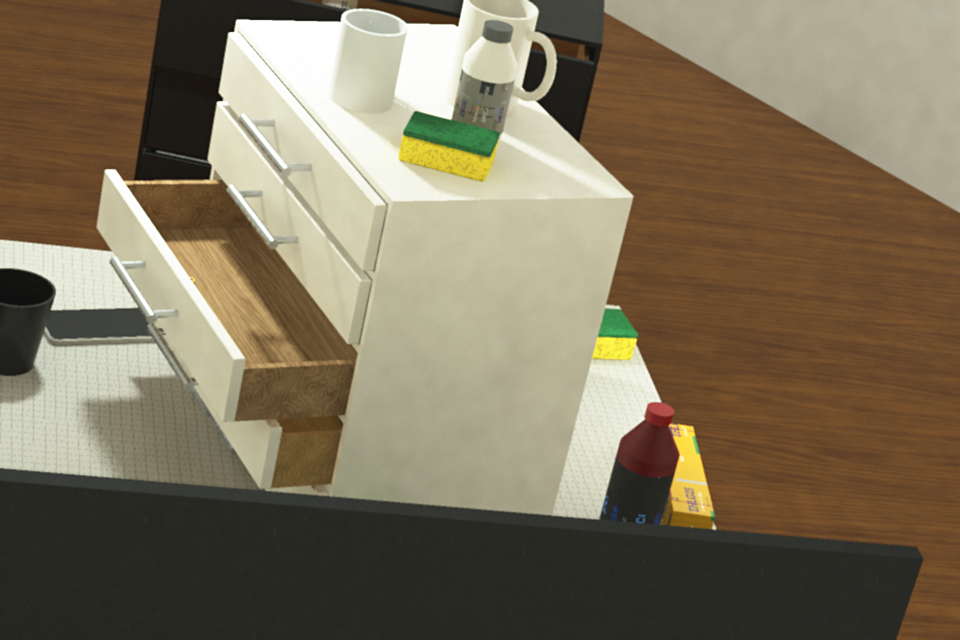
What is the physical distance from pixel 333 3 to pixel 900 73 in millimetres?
2217

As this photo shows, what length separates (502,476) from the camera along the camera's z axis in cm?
258.0

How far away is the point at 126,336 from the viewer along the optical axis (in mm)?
2855

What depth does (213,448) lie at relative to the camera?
2.691 m

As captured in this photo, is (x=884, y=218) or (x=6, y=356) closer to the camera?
(x=6, y=356)

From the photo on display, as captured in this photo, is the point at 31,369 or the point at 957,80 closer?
the point at 31,369

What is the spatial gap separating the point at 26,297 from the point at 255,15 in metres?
1.022

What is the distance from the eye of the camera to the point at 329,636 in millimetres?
2174

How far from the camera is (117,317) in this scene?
9.485 feet

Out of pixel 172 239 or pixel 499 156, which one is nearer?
pixel 499 156

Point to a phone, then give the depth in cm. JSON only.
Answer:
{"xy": [97, 326], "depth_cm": 286.2}

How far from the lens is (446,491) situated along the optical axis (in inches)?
100.66

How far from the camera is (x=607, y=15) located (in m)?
6.296

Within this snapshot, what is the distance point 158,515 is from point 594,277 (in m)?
0.605

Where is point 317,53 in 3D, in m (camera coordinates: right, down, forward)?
(-0.174, -0.286, 2.639)

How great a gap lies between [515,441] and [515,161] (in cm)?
29.7

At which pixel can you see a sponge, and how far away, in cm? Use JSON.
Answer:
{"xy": [448, 146], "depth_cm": 241.4}

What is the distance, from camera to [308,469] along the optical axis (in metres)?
2.480

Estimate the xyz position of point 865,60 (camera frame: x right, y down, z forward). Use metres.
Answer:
(0.897, -0.604, 5.722)
